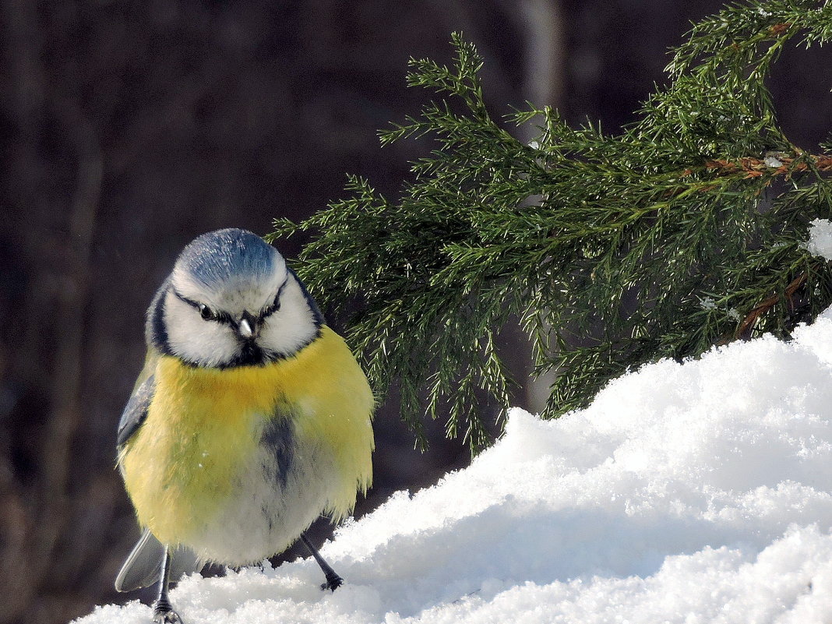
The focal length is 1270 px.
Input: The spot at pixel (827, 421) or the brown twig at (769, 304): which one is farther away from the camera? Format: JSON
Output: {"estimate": "brown twig at (769, 304)"}
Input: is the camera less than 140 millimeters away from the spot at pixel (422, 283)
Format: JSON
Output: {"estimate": false}
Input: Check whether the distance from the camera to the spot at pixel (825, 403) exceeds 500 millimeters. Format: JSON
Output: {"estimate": false}
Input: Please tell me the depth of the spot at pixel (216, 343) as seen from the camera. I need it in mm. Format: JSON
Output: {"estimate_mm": 246}
